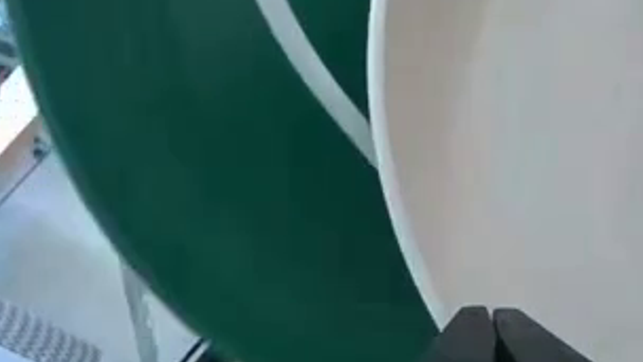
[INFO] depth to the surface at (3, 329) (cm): 162
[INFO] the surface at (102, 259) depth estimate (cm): 293
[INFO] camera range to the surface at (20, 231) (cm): 390
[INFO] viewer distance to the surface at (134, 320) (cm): 243
